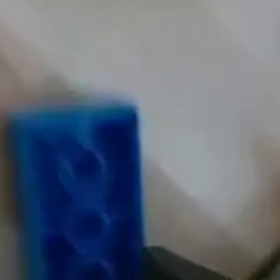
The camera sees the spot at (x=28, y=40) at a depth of 16.9 centimetres.
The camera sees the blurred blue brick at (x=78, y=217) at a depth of 16.5 centimetres.
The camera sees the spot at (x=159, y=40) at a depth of 18.5 centimetres.
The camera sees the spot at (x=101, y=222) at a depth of 16.9 centimetres.
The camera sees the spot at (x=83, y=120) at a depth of 16.0 centimetres.
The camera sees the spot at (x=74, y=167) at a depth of 16.3 centimetres.
